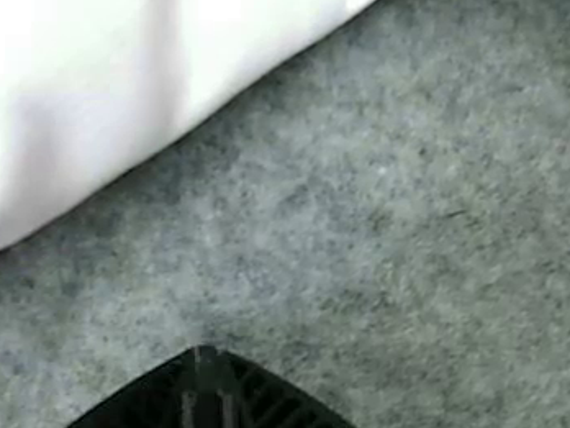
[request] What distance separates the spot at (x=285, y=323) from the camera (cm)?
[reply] Roughly 12.5 centimeters.
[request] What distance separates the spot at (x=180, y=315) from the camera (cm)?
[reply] Roughly 12.4 centimeters.
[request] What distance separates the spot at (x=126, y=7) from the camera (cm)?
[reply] Roughly 8.3 centimeters.
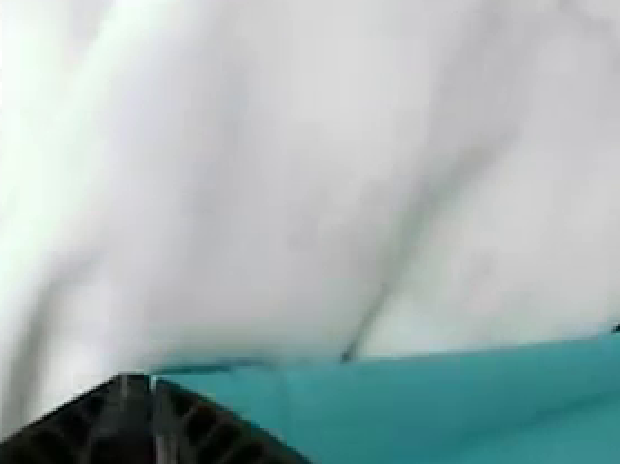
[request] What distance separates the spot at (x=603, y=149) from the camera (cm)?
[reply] Roughly 18.0 centimeters.
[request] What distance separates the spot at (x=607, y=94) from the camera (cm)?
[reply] Roughly 17.8 centimeters.
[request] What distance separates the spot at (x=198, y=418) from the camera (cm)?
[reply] Roughly 11.7 centimeters.
